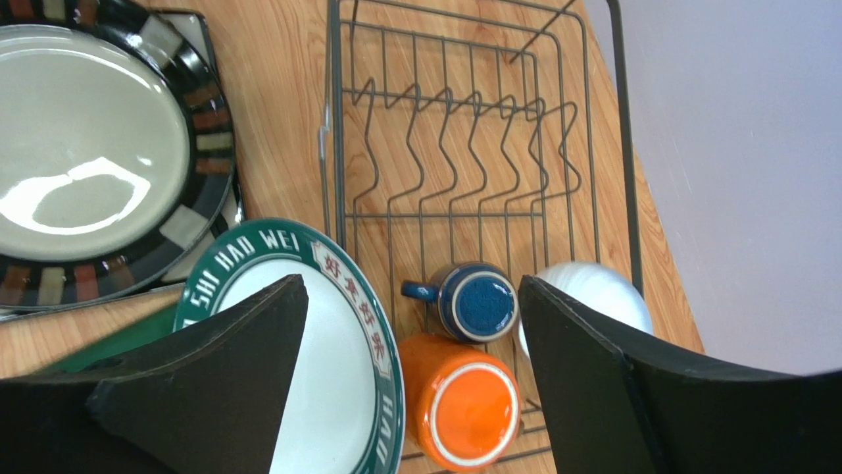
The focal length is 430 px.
Relative to where the hand is now, is the orange mug at pixel (463, 394) left or right?
[1] right
[2] left
[1] right
Quick one: fingertip distance to the round green-rimmed plate at pixel (340, 435)?
[1] 42 mm
[2] 153 mm
[3] 80 mm
[4] 294 mm
[2] 153 mm
Distance from the jaw tips to the orange mug at pixel (463, 394) along the approach axis in mm?
19 mm.
Along the approach vector, what's the offset from the TCP to the dark blue mug at pixel (469, 293)?
[1] 84 mm
[2] 154 mm
[1] 84 mm
In the left-right direction, how far is the dark blue mug at pixel (469, 293) from the fingers?
[1] 40 mm right
[2] 40 mm left
[1] 40 mm right
How far would the fingers have to move in a straight line to touch the dish rack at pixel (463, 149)?
[1] 206 mm
[2] 141 mm
[3] 96 mm
[4] 301 mm
[4] 301 mm
